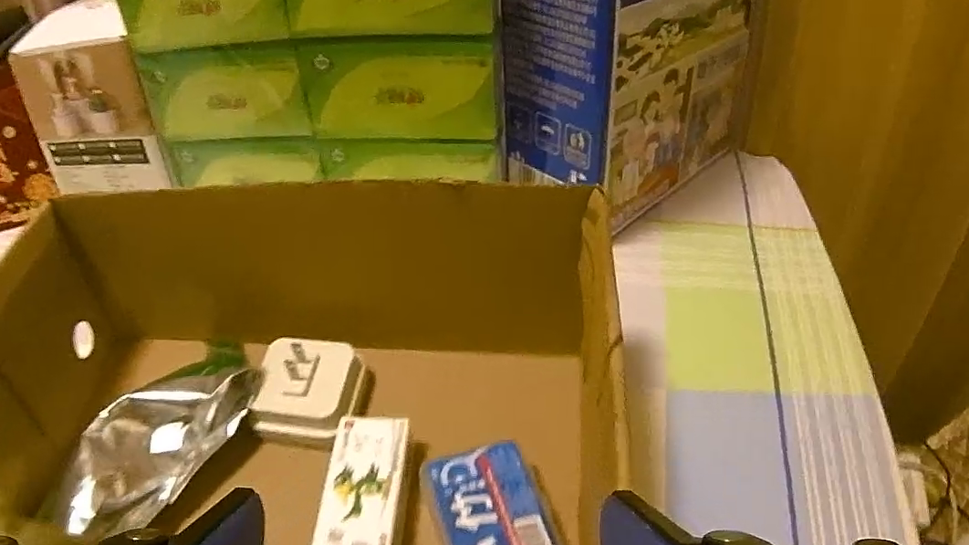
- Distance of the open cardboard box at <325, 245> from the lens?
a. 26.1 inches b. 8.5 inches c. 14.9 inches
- c
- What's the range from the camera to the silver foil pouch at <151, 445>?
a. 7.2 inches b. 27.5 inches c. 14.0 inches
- c
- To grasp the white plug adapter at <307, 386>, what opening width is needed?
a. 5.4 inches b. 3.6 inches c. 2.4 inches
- c
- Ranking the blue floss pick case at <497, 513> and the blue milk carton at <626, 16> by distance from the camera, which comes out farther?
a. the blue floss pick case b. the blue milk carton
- b
